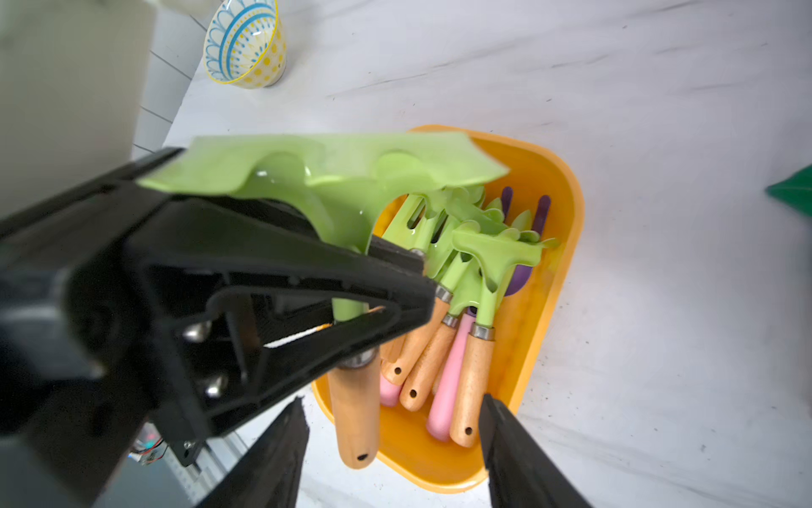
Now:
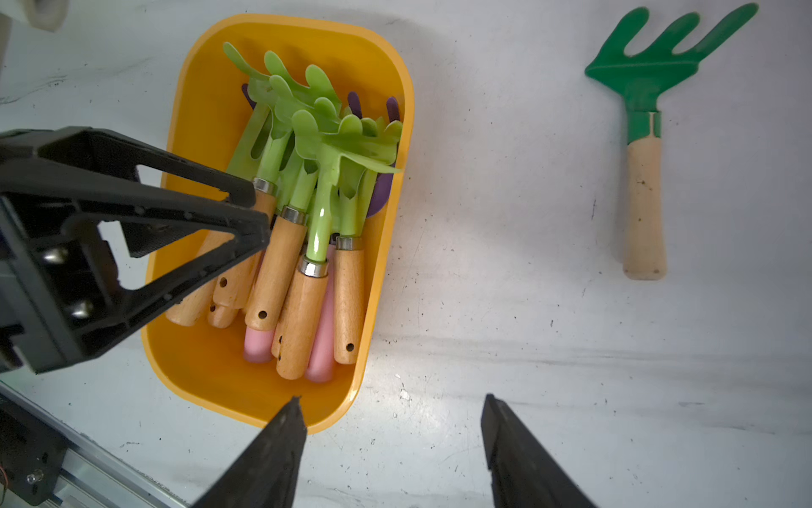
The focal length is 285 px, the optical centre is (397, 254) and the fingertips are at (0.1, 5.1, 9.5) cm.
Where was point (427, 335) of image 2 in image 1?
[549, 421]
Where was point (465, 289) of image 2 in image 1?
[598, 386]
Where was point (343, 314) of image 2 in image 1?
[467, 397]
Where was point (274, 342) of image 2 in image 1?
[403, 393]
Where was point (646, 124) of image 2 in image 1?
out of view
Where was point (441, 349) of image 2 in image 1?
[563, 439]
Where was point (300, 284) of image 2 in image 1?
[436, 351]
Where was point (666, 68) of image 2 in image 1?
out of view
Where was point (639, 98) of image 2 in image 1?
out of view
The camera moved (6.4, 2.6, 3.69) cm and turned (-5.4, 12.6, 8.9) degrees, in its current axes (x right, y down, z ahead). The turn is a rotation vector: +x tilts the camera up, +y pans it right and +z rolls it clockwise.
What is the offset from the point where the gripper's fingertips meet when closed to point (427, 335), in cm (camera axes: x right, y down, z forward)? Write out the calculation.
Same point in image 1: (549, 421)
Lens distortion: small
Corrected for the turn = (549, 421) rotated by (5.4, -12.6, -8.9) degrees = (490, 357)
Disparity in x = 490 - 427 = 63 px
Pixels from centre = 490 - 397 = 93 px
Depth = (focal length * move right - pixels from centre * move ahead) / disparity = (285 * 6.4 - 93 * 3.69) / 63 = (1824 - 343.17) / 63 = 1480.83 / 63 = 23.5 cm
Right of the camera ≈ 2.5 cm
Down from the camera ≈ 6.3 cm
Offset = (right, down, depth) - fingertips = (2.5, 6.3, 23.5) - (0.1, 5.1, 9.5) = (2.4, 1.2, 14.0) cm
Would the fingertips close on that exact spot? no
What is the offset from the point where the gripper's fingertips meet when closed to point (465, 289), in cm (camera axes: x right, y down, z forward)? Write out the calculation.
Same point in image 1: (598, 386)
Lens distortion: small
Corrected for the turn = (598, 386) rotated by (5.4, -12.6, -8.9) degrees = (524, 318)
Disparity in x = 524 - 465 = 59 px
Pixels from centre = 524 - 397 = 127 px
Depth = (focal length * move right - pixels from centre * move ahead) / disparity = (285 * 6.4 - 127 * 3.69) / 59 = (1824 - 468.63) / 59 = 1355.37 / 59 = 23.0 cm
Right of the camera = (x - centre x) * depth / focal length = (465 - 397) * 23.0 / 285 = 5.5 cm
Down from the camera = (y - centre y) * depth / focal length = (289 - 254) * 23.0 / 285 = 2.8 cm
Offset = (right, down, depth) - fingertips = (5.5, 2.8, 23.0) - (0.1, 5.1, 9.5) = (5.4, -2.3, 13.5) cm
Would the fingertips close on that exact spot? no
